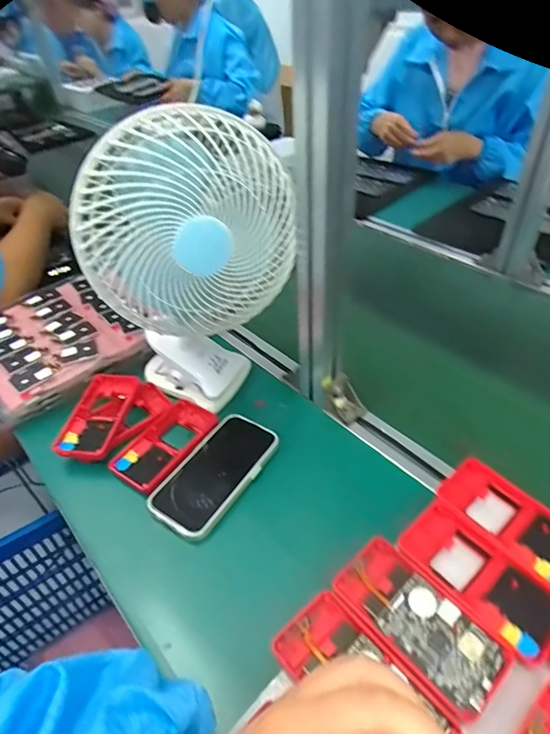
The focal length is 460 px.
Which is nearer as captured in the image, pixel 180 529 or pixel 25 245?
pixel 180 529

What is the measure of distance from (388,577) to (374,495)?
26.6 centimetres

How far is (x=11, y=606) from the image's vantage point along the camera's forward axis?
927mm

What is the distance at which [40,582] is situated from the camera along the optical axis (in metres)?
0.95

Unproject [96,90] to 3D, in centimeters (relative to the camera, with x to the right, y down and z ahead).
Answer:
(-85.4, -132.5, 221.3)

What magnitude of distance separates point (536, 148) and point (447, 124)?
0.67 metres

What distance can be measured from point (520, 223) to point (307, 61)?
1.759 feet

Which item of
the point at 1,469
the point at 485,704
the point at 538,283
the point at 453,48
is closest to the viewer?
the point at 485,704

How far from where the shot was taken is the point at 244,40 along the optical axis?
2.01 metres

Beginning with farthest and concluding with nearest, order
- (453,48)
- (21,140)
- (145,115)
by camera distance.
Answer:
(21,140) > (453,48) > (145,115)

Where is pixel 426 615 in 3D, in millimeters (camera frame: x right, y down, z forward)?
(113, 185, 344)

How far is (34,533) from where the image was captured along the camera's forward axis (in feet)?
2.84

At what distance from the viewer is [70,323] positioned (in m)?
0.68

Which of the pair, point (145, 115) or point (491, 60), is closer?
point (145, 115)

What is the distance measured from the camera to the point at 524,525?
39.8 cm

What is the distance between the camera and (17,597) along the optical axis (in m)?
0.93

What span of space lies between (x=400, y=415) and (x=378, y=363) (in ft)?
0.27

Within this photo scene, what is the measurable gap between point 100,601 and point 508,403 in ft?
3.24

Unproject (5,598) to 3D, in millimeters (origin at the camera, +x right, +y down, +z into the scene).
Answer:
(-529, 456, 908)

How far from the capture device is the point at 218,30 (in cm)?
194.7

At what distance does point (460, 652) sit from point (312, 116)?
42.1cm

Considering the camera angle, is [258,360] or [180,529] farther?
[258,360]

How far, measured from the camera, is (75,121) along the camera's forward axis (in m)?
2.22
